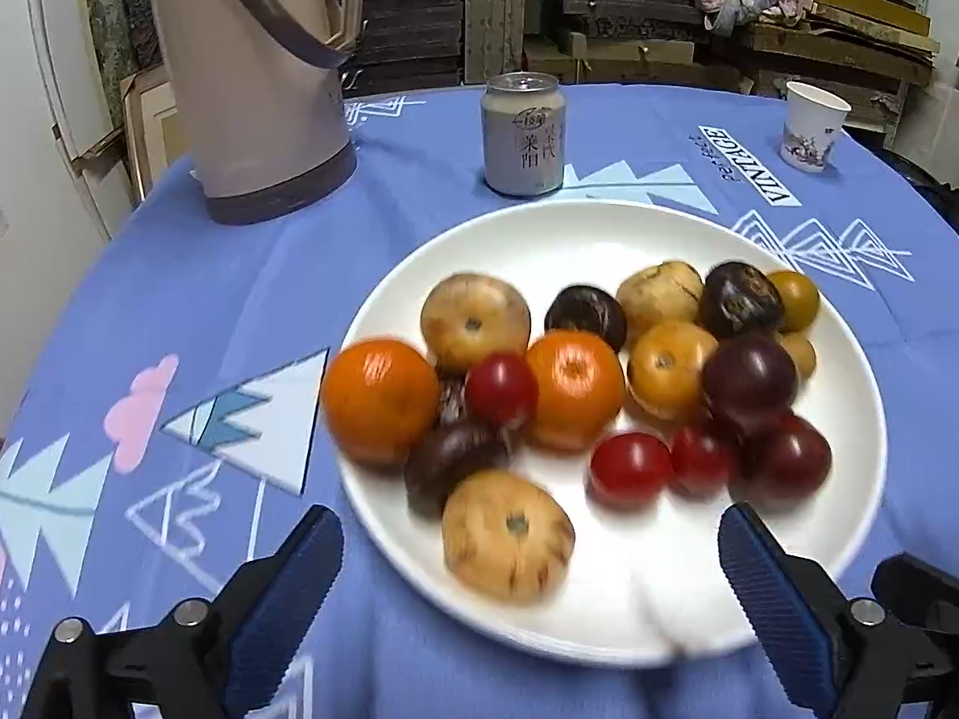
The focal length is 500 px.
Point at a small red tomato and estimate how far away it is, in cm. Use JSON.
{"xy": [500, 388], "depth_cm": 17.6}
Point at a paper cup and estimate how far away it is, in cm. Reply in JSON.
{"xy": [813, 119], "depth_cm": 39.2}
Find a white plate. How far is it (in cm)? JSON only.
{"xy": [643, 596], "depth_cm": 17.1}
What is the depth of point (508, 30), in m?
1.106
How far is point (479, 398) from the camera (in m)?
0.177
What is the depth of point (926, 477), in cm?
20.4
